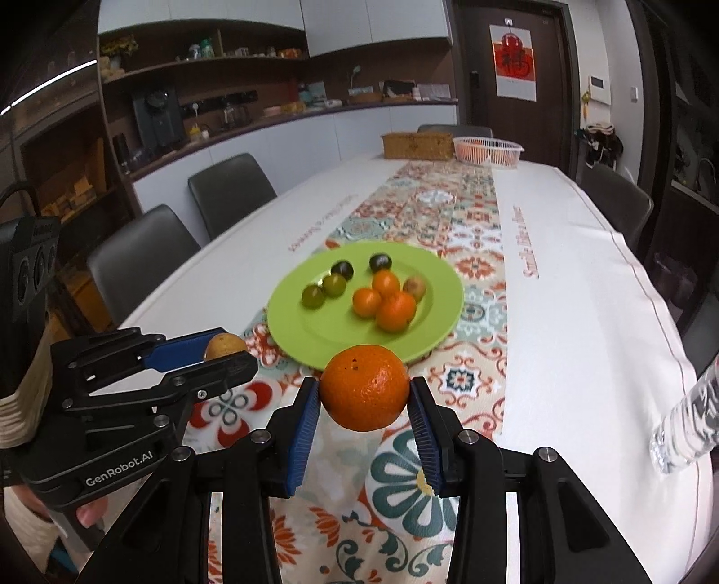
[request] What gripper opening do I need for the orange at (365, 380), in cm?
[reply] 3.7 centimeters
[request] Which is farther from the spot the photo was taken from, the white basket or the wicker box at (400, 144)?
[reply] the wicker box
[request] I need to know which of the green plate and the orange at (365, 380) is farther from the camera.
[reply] the green plate
